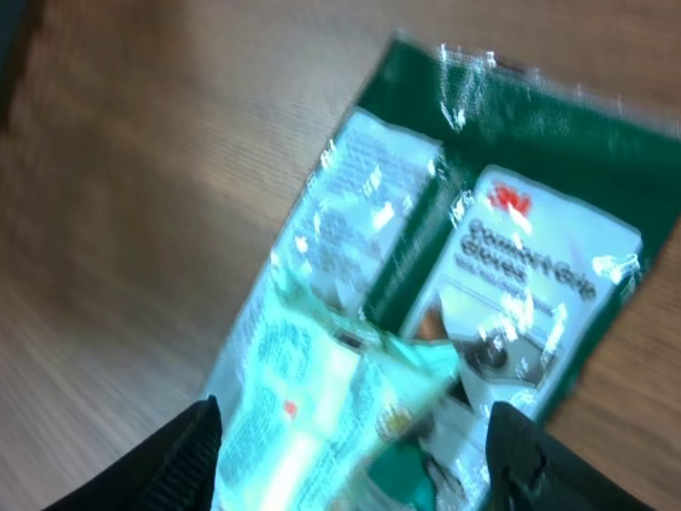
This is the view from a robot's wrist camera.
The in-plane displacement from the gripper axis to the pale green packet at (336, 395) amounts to 6 mm left and 39 mm down.
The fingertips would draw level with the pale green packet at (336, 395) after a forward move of 52 mm.
